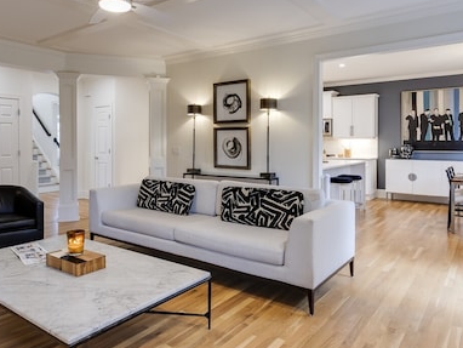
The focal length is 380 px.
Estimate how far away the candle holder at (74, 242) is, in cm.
269.3
